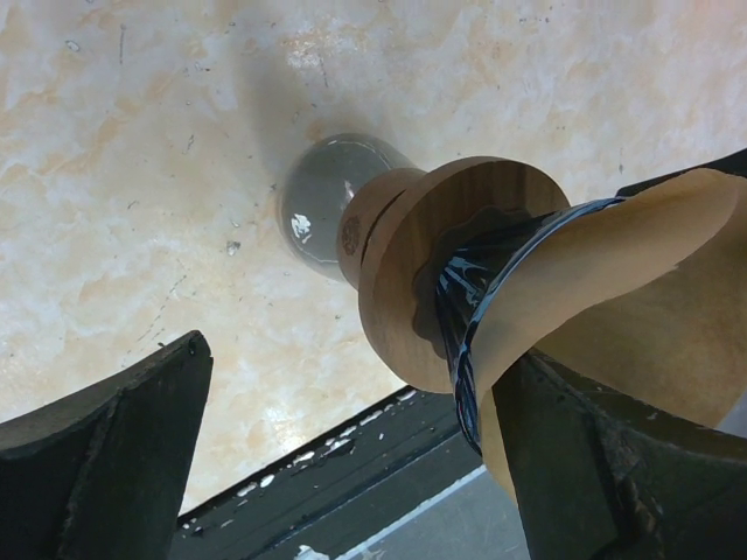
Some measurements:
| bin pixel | Bin not visible |
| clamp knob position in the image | Clamp knob not found |
